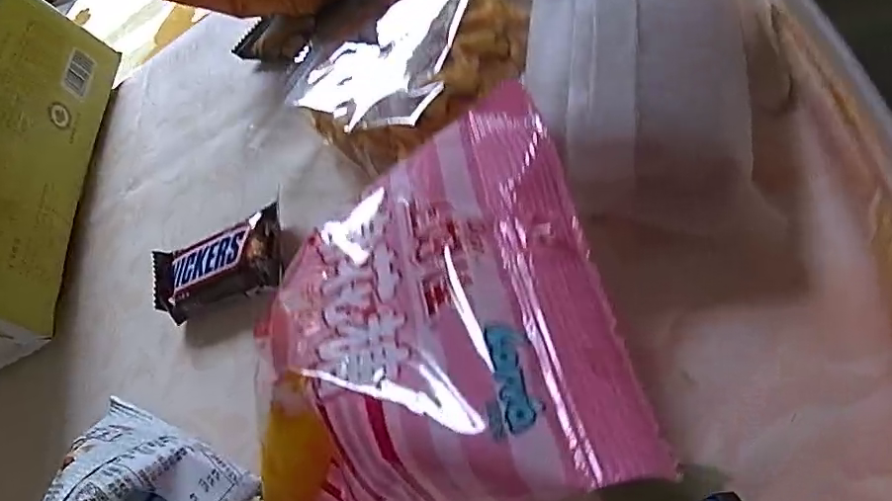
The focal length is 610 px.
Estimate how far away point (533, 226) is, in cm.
13.4
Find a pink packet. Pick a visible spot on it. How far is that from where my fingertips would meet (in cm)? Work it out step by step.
Where the fingertips would meet: at (432, 492), depth ~ 12.9 cm
Pink packet: at (446, 373), depth ~ 11.7 cm
Ahead = object depth - fingertip depth = 11.7 - 12.9 = -1.2 cm
Right of the fingertips ~ 0.3 cm
Down from the fingertips ~ -2.7 cm
Total distance = sqrt(ahead**2 + right**2 + down**2) = sqrt((-1.2)**2 + 0.3**2 + (-2.7)**2) = 3.0 cm
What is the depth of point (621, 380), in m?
0.114
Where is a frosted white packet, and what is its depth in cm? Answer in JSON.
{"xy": [638, 83], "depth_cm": 14.7}
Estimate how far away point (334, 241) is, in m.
0.154
